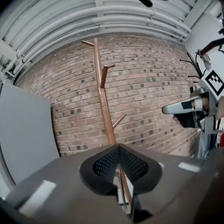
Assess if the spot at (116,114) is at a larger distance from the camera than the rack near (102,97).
Yes
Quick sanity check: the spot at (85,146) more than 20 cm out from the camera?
Yes
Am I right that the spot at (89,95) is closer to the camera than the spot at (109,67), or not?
No
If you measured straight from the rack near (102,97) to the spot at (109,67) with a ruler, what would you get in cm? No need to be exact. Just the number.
18
